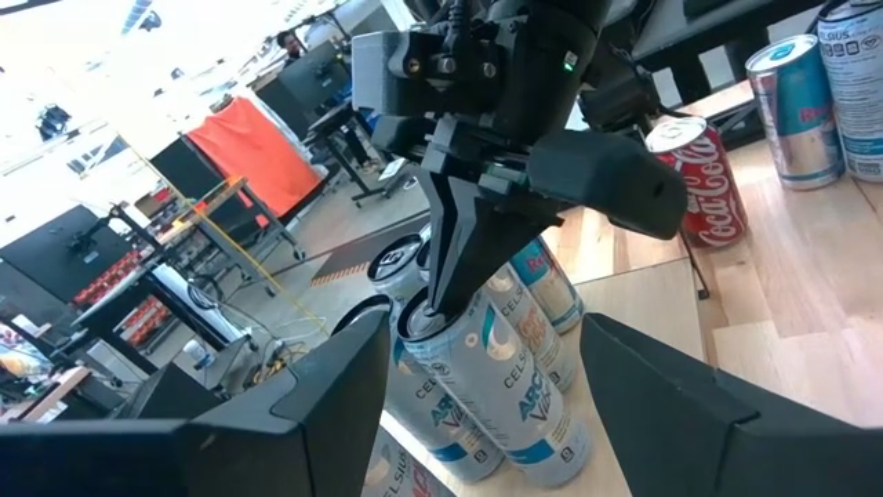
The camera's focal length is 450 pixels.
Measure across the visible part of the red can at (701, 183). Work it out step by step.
Physical size ≈ 13.2 cm
Edge pixels: (674, 119), (727, 245)
Size in the image = sqrt((727 - 674)^2 + (245 - 119)^2) = 137 px
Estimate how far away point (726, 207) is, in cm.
41.1
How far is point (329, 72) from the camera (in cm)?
399.8
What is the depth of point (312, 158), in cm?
571.7
